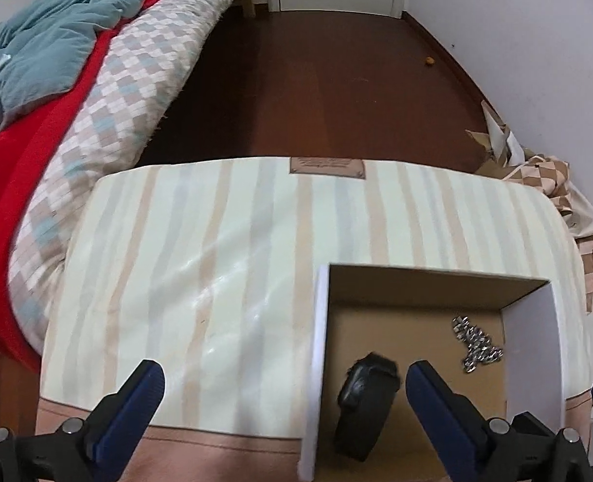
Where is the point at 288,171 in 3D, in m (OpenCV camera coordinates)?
(-0.007, -0.068, 0.284)

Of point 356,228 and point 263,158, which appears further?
point 263,158

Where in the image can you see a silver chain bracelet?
[478, 344]

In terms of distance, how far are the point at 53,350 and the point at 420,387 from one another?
0.976ft

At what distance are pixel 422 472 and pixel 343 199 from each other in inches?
8.84

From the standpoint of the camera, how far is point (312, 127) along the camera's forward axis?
976mm

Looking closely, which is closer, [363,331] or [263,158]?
[363,331]

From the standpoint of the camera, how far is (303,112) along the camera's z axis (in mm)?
1015

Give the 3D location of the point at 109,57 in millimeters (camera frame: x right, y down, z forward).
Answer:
(-340, -361, 402)

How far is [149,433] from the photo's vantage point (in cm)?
17.0

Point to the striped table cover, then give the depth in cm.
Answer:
(208, 261), 23.9 cm

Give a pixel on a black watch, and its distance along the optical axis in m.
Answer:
(366,408), 0.141 m

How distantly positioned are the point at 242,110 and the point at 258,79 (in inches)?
9.15

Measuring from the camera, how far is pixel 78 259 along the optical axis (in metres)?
0.242

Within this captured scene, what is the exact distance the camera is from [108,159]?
32.3 cm

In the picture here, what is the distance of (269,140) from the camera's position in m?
0.944

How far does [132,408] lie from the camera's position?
0.231 ft

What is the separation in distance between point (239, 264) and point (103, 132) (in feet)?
0.939

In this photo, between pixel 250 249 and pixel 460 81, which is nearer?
pixel 250 249

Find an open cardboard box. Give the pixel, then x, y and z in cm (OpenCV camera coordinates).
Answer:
(314,359), at (0.9, 5.9, 14.0)

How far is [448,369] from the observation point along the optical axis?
7.69 inches
